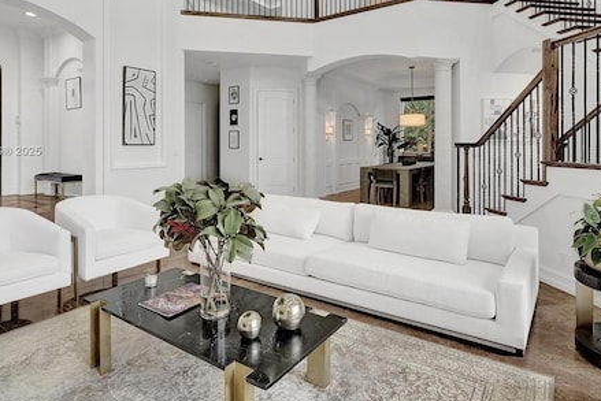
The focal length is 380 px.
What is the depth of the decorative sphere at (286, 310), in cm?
183.1
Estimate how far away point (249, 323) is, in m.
1.753
